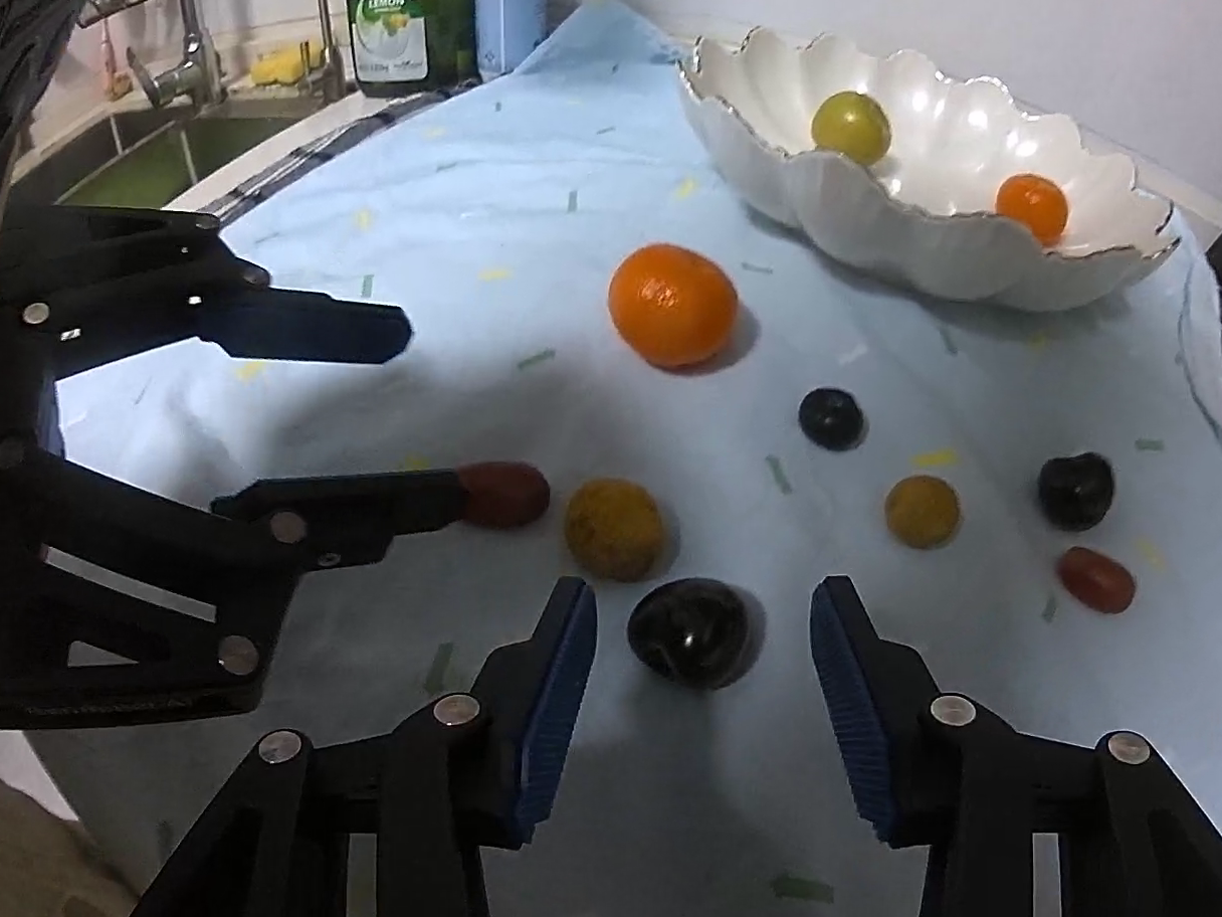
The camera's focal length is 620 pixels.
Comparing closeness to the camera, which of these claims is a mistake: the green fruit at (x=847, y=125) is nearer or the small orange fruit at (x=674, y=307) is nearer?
the green fruit is nearer
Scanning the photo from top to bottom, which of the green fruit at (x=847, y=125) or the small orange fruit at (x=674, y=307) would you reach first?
the green fruit
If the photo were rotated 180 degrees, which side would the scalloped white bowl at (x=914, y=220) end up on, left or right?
left
